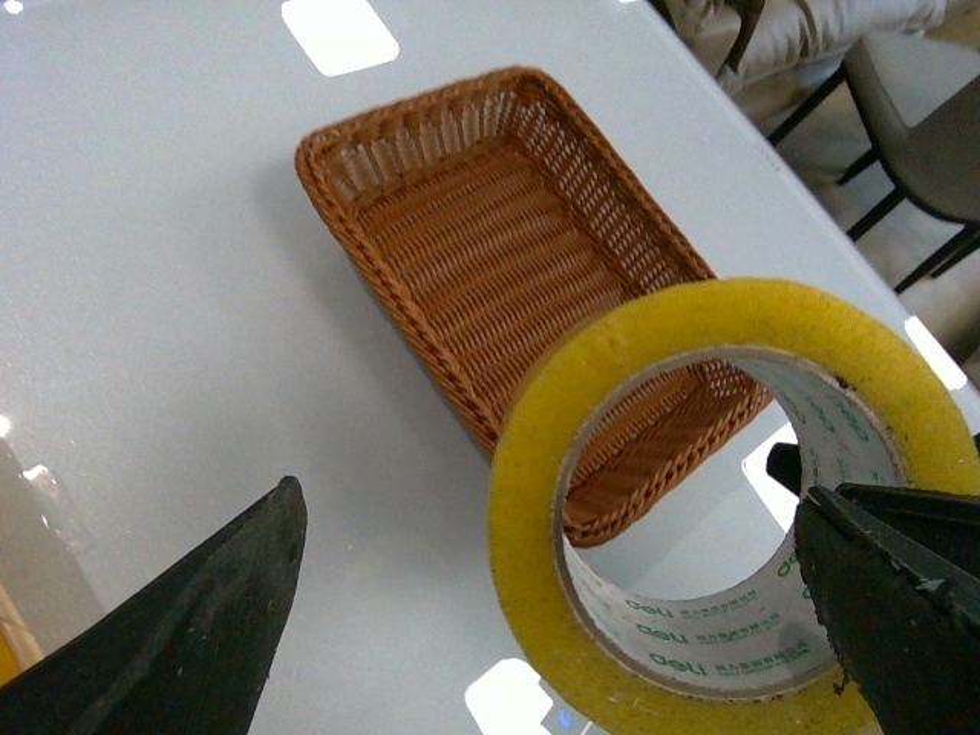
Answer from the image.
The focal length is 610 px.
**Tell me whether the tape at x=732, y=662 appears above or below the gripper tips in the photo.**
Below

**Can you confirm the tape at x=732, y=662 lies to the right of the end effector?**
Yes

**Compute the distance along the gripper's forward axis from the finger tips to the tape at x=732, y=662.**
0.9 cm

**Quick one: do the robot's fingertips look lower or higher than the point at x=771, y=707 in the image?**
Higher

